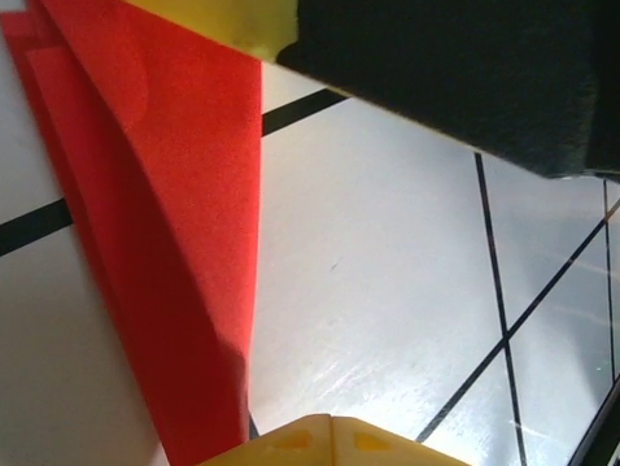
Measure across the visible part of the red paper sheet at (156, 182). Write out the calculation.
Actual size ~ 3.4 cm
Endpoints: (72, 214), (258, 144)
Apparent size = sqrt((258 - 72)**2 + (214 - 144)**2) = 199 px
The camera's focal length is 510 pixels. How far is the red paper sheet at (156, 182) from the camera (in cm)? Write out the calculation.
Distance = focal length * actual size / apparent size = 510 * 3.4 / 199 = 8.7 cm
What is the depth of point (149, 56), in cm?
7.9
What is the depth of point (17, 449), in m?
0.07
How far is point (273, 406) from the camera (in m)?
0.11
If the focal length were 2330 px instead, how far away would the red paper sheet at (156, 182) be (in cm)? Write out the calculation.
Distance = focal length * actual size / apparent size = 2330 * 3.4 / 199 = 39.8 cm
